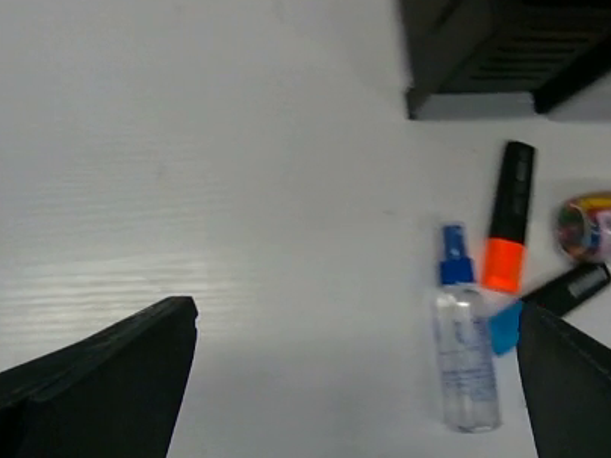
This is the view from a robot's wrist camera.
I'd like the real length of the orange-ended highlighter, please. About 10.2 cm
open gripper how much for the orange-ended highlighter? About 2.5 cm
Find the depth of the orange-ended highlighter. About 38.9 cm
